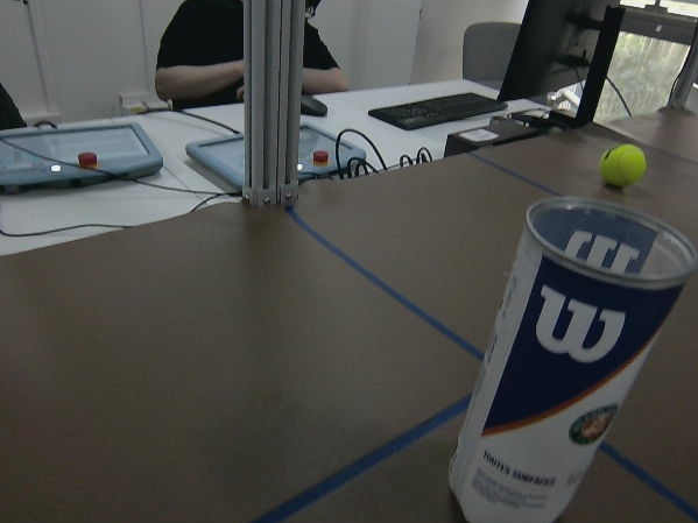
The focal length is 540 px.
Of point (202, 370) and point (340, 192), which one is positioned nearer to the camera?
point (202, 370)

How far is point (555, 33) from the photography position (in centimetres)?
113.3

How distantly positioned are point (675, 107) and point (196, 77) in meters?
1.251

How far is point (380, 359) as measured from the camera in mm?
492

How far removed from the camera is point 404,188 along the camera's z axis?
2.741 feet

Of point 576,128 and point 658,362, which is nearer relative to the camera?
point 658,362

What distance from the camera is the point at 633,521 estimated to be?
368 millimetres

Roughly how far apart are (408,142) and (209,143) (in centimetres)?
47.9

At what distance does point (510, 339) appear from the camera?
27.6 centimetres

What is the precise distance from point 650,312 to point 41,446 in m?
0.393

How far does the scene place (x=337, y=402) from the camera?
1.451 ft

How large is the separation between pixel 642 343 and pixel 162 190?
870mm

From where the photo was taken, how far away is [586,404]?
266mm

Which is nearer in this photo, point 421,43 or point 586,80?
point 586,80

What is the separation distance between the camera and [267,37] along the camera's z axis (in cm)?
57.7

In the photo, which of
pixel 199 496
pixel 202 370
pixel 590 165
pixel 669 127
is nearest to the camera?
pixel 199 496

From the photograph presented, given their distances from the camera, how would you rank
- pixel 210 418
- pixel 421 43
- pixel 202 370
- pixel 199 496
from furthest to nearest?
1. pixel 421 43
2. pixel 202 370
3. pixel 210 418
4. pixel 199 496

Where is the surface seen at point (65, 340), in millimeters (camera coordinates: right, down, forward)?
(-248, 70, 476)

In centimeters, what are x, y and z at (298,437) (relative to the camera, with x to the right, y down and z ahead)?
(-3.8, 13.3, 40.9)

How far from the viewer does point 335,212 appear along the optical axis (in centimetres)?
74.4

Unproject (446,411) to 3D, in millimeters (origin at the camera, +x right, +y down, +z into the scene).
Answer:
(81, 124, 444)

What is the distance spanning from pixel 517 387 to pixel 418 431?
6.40 inches

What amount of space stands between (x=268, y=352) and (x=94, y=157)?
672 mm
